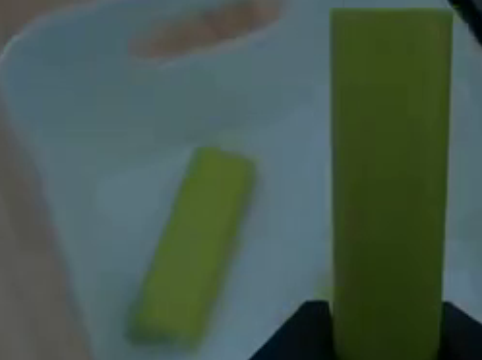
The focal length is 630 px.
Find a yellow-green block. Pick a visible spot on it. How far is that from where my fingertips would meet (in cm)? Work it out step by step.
Where the fingertips would meet: pixel (380, 326), depth ≈ 10.9 cm
Yellow-green block: pixel (386, 200), depth ≈ 8.1 cm
Forward = object depth − fingertip depth = 8.1 − 10.9 = -2.8 cm
Right of the fingertips ≈ -0.2 cm
Down from the fingertips ≈ -2.1 cm
Distance = √(forward² + right² + down²) = √((-2.8)² + (-0.2)² + (-2.1)²) = 3.5 cm
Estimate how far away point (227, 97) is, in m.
0.244
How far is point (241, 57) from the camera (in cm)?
23.6
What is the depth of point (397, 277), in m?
0.083
